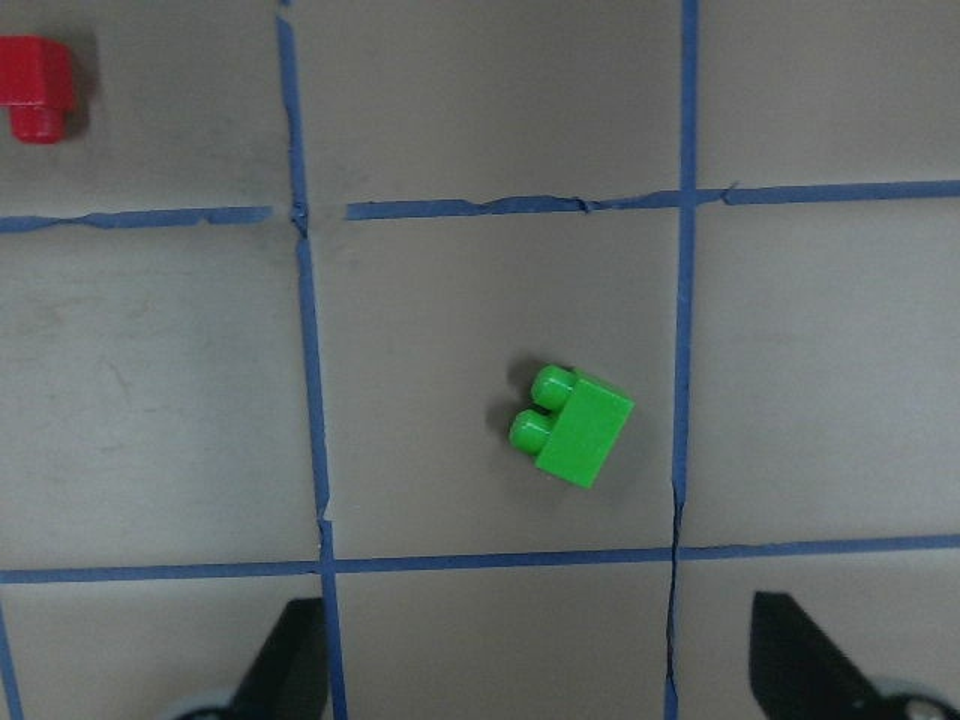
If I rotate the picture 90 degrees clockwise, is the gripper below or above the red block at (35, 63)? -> Below
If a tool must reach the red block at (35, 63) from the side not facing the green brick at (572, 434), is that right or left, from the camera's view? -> Left
